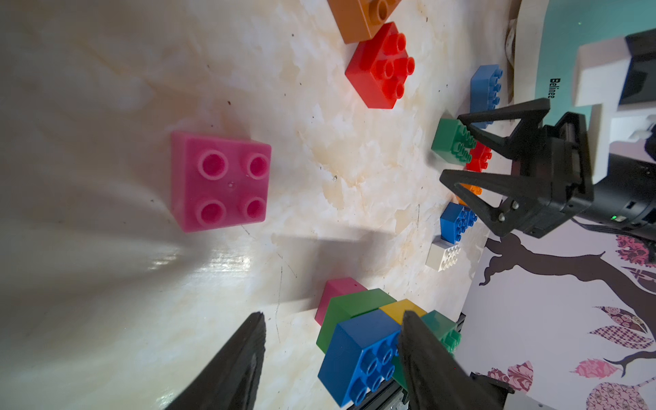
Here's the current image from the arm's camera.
TCP lateral offset to the loose pink brick - 0.039 metres left
fingertips to the loose pink brick along approach axis - 0.011 metres
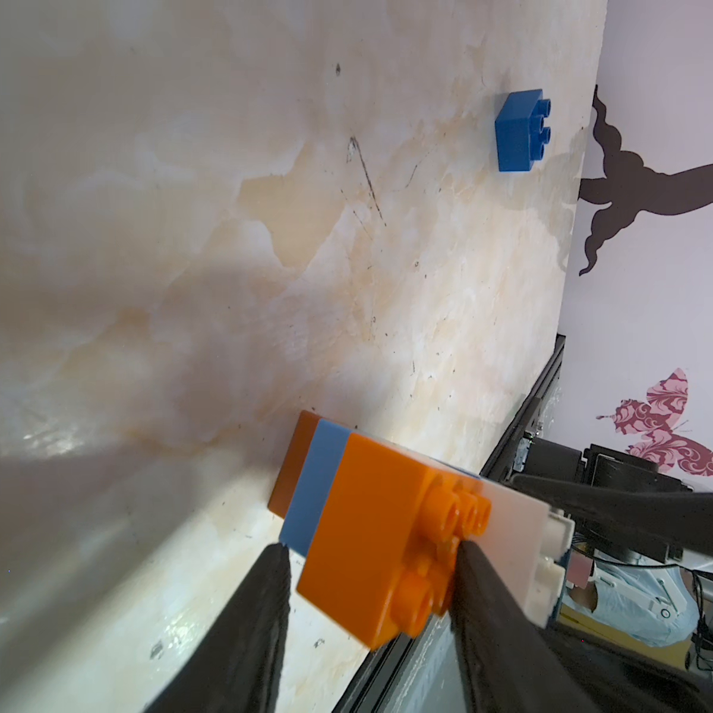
TCP lateral offset to the white brick seen at (525, 543) - 0.041 metres right
fingertips to the white brick seen at (525, 543) along approach axis - 0.007 metres
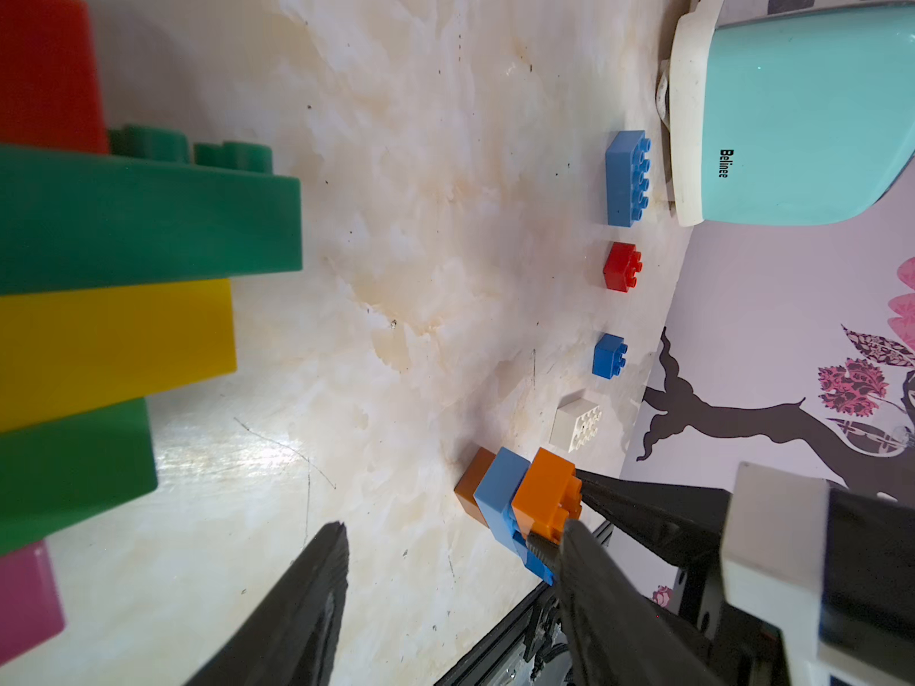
TCP lateral offset to the orange brick seen at (545, 498) - 0.047 metres right
fingertips to the orange brick seen at (545, 498) along approach axis - 0.068 metres
